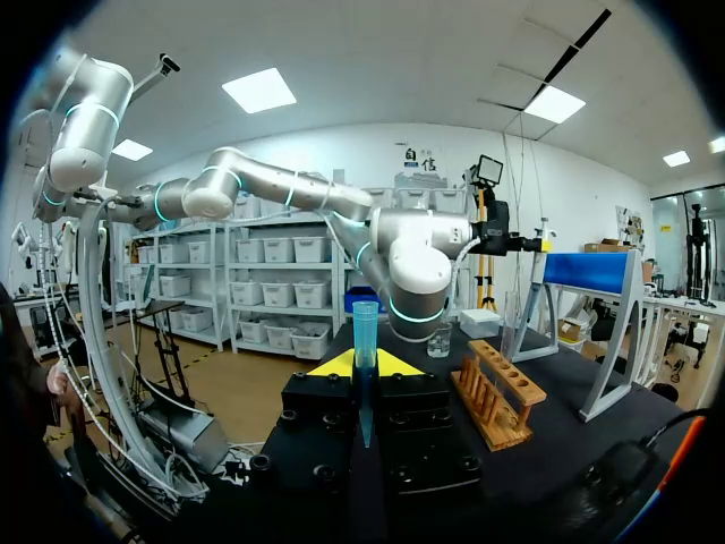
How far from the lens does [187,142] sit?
231.7 centimetres

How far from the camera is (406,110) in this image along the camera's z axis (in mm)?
2245

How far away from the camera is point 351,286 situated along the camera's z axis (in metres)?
2.572

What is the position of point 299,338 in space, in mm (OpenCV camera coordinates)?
(-591, 641, 1961)

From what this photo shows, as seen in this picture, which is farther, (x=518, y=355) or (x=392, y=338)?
(x=392, y=338)

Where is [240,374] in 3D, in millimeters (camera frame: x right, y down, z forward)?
(-1103, 956, 1712)

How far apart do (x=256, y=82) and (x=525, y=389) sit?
256.2 centimetres

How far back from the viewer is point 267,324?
2214 mm

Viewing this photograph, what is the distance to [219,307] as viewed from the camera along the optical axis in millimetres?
2363

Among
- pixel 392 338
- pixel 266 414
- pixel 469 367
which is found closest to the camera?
pixel 469 367

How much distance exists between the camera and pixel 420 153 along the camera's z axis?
2498 mm

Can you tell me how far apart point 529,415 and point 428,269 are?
0.312 meters

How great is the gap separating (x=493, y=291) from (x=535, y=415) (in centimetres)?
249.4

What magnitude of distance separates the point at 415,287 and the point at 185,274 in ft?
11.712

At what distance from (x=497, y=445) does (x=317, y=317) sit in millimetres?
2307

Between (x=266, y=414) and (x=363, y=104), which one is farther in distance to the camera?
(x=363, y=104)

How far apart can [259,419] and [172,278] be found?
7.228 ft

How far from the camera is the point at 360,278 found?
258.2cm

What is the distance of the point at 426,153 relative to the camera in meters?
2.493

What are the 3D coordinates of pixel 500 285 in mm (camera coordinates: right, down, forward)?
(1535, 235, 2459)

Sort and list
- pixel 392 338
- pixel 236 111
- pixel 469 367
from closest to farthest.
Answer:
pixel 469 367
pixel 392 338
pixel 236 111

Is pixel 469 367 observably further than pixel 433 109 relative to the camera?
No

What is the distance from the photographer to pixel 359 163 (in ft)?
8.371
